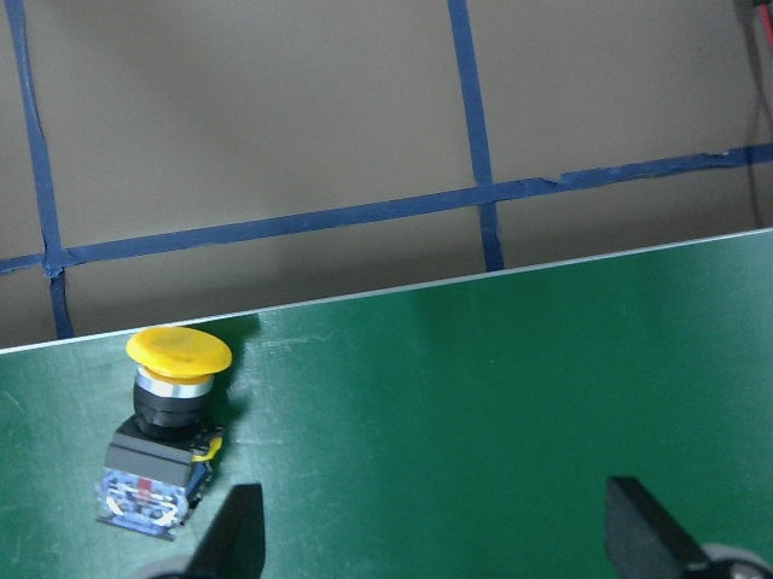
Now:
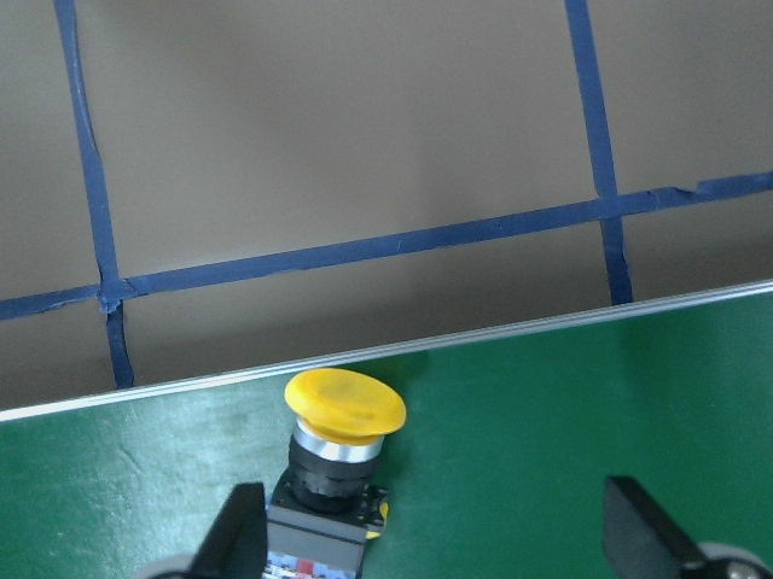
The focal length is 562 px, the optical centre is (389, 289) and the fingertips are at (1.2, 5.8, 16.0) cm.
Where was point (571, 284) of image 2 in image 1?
[452, 259]
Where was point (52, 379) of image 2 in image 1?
[2, 335]
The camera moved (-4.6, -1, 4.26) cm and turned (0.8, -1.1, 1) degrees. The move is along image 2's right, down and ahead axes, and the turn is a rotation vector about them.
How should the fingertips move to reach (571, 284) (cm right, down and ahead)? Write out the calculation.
In image 1: (452, 259)
Lens distortion: small
Corrected for the turn = (452, 259) rotated by (-0.8, 1.1, -1) degrees = (462, 266)
Disparity in x = 462 - 571 = -109 px
Pixels from centre = 462 - 389 = 73 px
Depth = (focal length * move right - pixels from centre * move ahead) / disparity = (562 * (-4.6) - 73 * 4.26) / (-109) = (-2585.2 - 310.98) / (-109) = -2896.18 / (-109) = 26.6 cm
Right of the camera = (x - centre x) * depth / focal length = (571 - 389) * 26.6 / 562 = 8.6 cm
Down from the camera = (y - centre y) * depth / focal length = (284 - 289) * 26.6 / 562 = -0.2 cm
Offset = (right, down, depth) - fingertips = (8.6, -0.2, 26.6) - (1.2, 5.8, 16.0) = (7.4, -6.0, 10.6) cm
Would closing now pinch that exact spot? no
